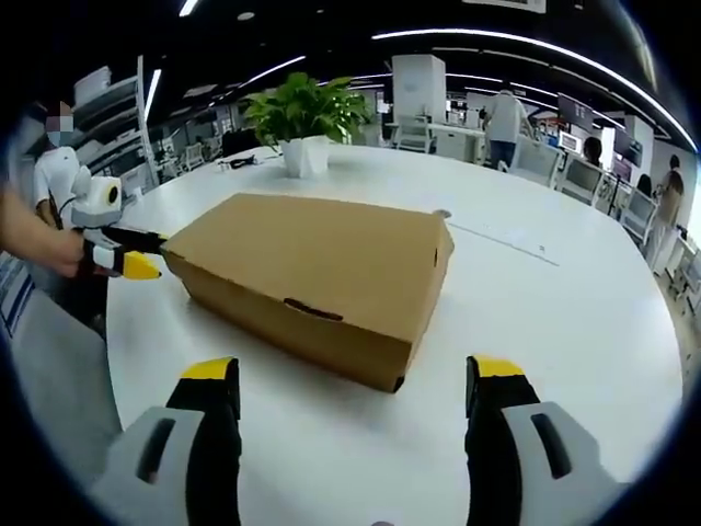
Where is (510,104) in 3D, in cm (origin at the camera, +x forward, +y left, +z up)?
(152.9, -162.7, 158.5)

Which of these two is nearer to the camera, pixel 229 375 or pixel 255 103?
pixel 229 375

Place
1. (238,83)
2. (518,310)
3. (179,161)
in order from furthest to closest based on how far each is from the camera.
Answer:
(238,83)
(179,161)
(518,310)

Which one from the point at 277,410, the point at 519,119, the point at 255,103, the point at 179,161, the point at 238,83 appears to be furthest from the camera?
the point at 238,83

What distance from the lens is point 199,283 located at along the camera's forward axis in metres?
0.203

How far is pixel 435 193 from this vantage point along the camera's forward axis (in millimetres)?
521

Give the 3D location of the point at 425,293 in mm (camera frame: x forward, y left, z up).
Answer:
(141, -47, -21)

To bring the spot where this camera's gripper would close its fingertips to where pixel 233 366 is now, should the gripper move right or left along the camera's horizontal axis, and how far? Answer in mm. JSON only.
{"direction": "left", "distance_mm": 69}

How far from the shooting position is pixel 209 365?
0.086 meters

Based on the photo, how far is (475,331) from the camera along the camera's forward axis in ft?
0.696

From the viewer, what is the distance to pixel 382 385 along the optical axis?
16.5cm

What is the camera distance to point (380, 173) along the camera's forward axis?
0.667m

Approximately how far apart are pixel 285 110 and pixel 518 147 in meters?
1.833

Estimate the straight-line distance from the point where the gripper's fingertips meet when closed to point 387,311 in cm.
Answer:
2.7

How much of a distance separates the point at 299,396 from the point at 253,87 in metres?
7.373

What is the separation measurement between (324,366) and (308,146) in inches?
23.68

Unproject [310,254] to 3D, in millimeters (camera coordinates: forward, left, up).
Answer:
(177, 32, 4)

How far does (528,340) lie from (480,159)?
10.808ft

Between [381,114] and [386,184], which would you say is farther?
[381,114]

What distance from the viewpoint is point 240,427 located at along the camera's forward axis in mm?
142

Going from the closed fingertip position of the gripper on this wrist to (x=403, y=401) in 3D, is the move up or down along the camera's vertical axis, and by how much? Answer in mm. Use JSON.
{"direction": "down", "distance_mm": 64}

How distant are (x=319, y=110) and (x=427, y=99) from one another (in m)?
4.895

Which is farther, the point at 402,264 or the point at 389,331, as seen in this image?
the point at 402,264

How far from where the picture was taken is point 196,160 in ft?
13.392

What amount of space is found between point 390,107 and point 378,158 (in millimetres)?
5192

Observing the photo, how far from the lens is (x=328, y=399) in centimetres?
17.0

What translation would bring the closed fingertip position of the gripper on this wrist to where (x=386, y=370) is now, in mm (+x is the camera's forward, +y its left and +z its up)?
(17, -12, -21)
